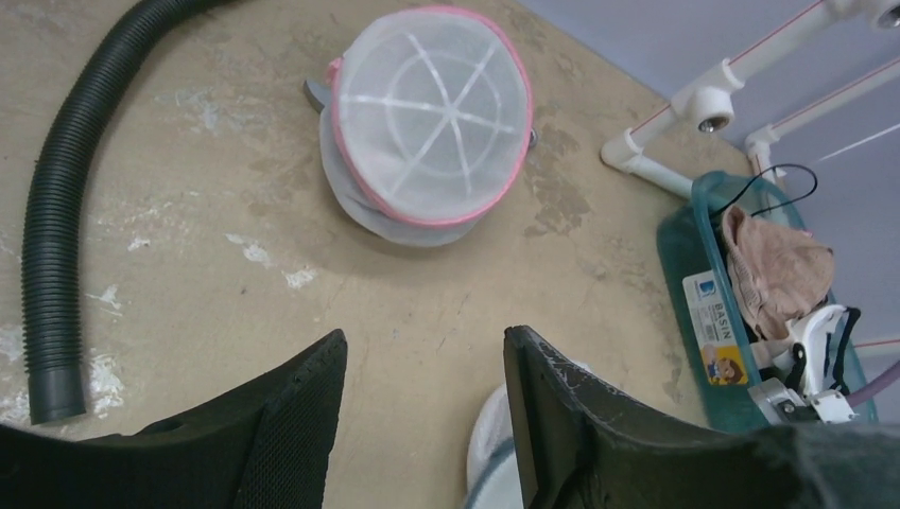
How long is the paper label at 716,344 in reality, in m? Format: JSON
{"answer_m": 0.125}

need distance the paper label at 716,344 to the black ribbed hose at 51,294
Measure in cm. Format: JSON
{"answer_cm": 57.9}

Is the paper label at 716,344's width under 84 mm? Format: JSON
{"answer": true}

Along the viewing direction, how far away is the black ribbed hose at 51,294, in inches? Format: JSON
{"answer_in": 10.1}

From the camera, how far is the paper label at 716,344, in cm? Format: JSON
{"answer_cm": 50.2}

